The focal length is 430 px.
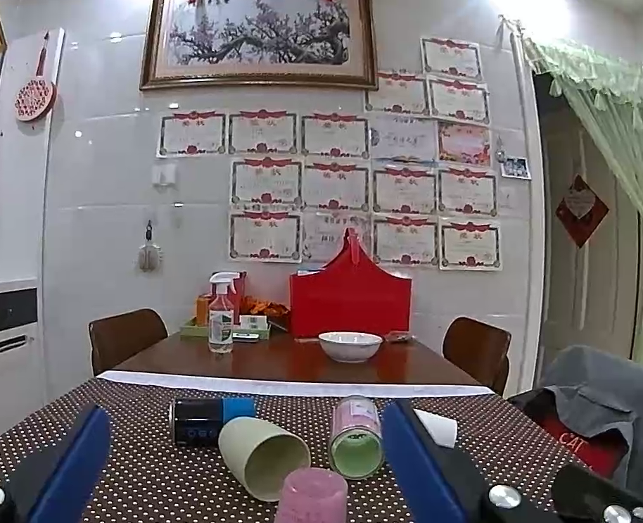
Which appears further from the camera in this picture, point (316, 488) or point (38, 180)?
point (38, 180)

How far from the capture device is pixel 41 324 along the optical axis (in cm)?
157.0

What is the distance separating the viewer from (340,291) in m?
1.455

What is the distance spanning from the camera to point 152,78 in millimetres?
1608

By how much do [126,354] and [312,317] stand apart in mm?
621

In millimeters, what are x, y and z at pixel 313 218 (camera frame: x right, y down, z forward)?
(-29, -164, 1656)

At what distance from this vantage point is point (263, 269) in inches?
64.68

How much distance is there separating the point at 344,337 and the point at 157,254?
86.5cm

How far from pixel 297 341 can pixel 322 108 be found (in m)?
0.928

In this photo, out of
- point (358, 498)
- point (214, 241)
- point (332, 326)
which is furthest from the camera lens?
point (214, 241)

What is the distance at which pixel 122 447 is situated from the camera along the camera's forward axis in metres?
0.486

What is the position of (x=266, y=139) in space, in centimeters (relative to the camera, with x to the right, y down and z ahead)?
(-20.5, -48.1, 164.7)

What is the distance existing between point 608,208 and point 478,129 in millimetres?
1104

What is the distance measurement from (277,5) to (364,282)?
1225mm

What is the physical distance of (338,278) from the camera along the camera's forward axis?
4.773ft

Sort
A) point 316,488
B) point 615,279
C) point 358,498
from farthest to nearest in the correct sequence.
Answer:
point 615,279 → point 358,498 → point 316,488

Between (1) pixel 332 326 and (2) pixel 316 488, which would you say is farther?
(1) pixel 332 326

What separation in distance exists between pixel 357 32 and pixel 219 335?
1361 millimetres

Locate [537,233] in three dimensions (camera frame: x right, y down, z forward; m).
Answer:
(0.943, -0.135, 1.714)

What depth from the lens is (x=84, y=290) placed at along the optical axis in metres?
1.600

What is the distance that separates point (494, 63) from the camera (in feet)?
5.592

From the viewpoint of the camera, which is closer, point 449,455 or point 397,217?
point 449,455

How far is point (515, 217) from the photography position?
170.8 centimetres
